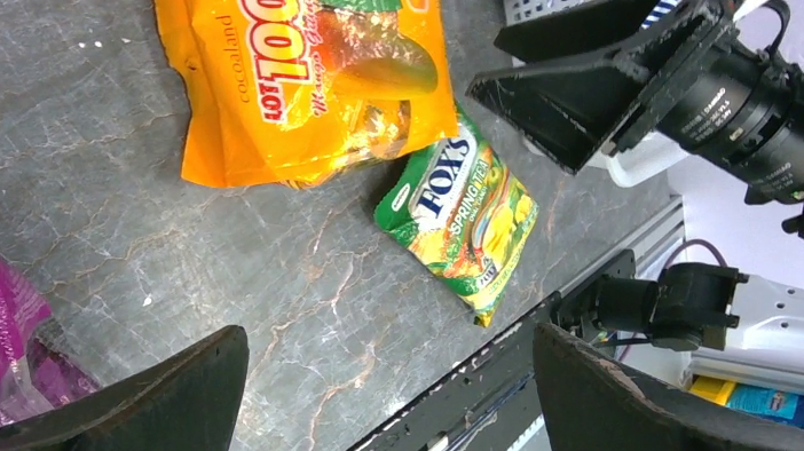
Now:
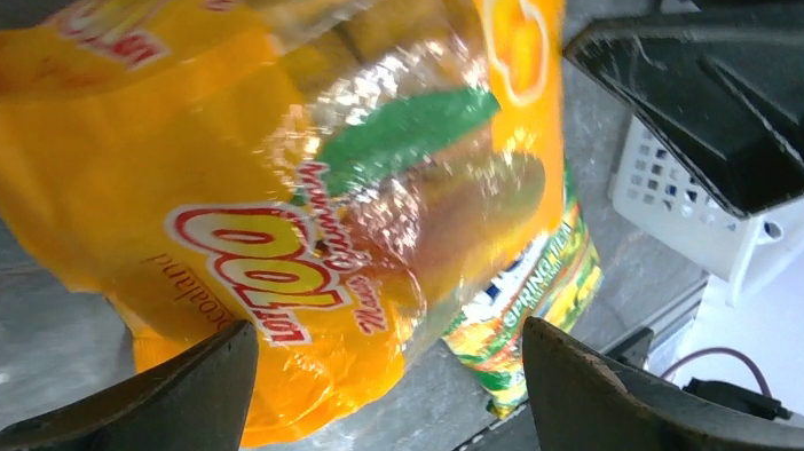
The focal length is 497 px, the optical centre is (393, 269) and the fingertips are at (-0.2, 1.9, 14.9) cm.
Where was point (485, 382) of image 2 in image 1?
[457, 290]
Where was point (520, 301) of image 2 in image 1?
[460, 215]
